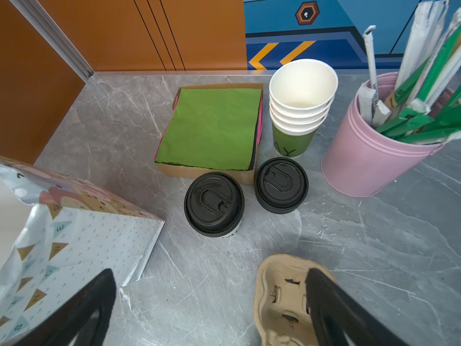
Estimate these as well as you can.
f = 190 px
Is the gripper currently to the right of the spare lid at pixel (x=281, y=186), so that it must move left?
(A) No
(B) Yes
(A)
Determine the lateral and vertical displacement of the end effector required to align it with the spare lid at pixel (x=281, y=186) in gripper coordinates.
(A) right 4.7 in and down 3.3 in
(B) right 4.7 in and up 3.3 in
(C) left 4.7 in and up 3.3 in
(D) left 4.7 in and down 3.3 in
(A)
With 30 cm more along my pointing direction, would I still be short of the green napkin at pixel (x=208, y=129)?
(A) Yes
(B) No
(A)
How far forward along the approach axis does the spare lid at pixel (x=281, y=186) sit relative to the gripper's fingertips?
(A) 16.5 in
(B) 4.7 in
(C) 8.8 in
(C)
